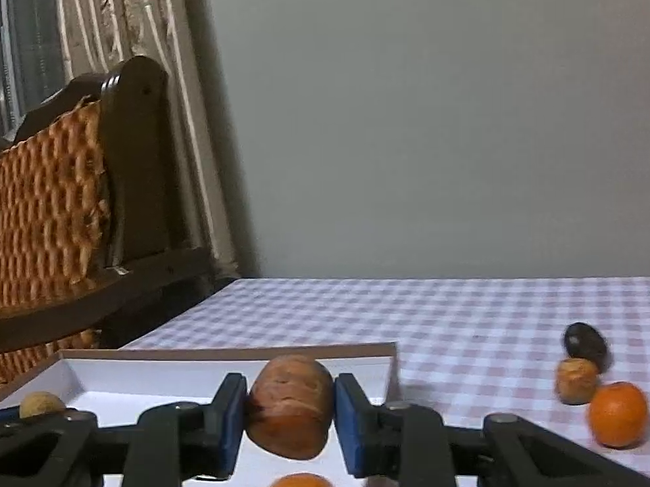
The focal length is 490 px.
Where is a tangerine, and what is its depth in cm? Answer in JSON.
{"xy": [618, 411], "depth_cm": 22.1}
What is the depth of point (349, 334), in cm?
48.4
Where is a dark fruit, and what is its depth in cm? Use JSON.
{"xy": [585, 343], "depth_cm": 30.7}
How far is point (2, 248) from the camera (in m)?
0.930
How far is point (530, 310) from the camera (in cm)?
44.5
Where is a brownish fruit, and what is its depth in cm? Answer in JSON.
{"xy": [289, 411], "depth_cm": 12.1}
